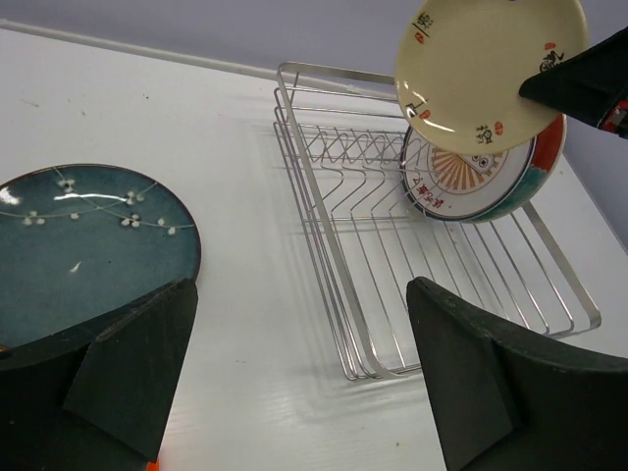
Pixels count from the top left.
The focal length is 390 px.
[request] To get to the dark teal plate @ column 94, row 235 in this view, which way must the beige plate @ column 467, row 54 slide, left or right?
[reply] Left.
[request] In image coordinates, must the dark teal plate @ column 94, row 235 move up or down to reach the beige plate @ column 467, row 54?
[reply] Up.
